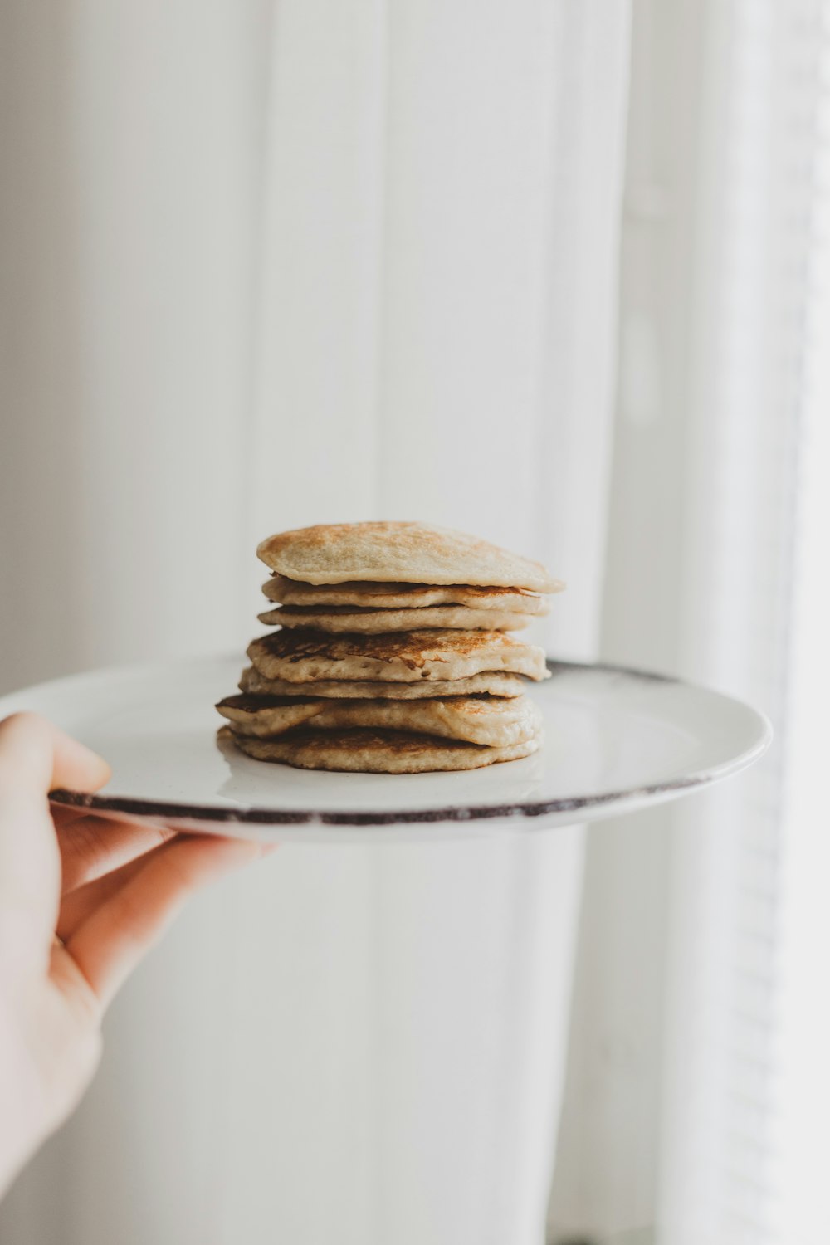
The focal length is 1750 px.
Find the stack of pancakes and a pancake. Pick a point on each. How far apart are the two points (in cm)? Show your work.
Stack of pancakes: pixel (391, 652), depth ≈ 58.5 cm
Pancake: pixel (373, 751), depth ≈ 57.9 cm
Offset in the image plane ≈ 3.3 cm
Depth offset = 58.5 − 57.9 = 0.6 cm
Distance = √(offset in the image plane² + depth offset²) = √(3.3² + 0.6²) = 3.4 cm
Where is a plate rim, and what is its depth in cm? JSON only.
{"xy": [446, 813], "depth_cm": 49.0}
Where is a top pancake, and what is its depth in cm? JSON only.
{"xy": [398, 558], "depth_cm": 58.5}
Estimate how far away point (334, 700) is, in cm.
60.0
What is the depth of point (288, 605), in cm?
61.9
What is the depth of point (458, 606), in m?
0.60
